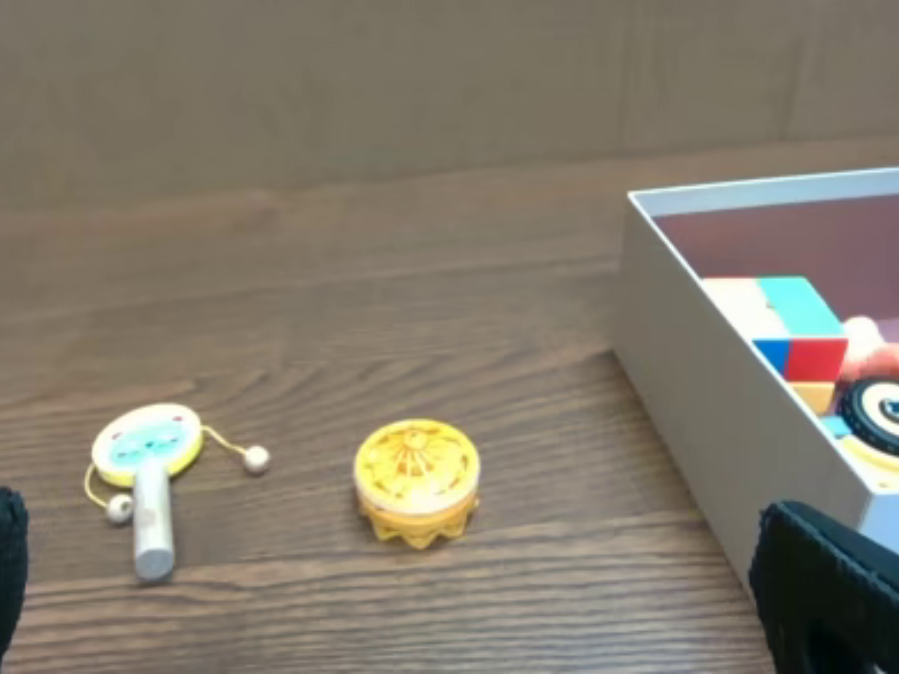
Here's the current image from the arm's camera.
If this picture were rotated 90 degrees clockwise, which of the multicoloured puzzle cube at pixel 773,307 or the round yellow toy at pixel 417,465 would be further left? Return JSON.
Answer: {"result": "the round yellow toy"}
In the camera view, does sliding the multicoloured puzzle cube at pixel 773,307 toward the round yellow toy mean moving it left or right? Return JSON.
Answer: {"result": "left"}
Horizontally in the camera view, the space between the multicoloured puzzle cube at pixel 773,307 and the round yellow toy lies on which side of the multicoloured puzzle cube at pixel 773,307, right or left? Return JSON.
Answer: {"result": "left"}
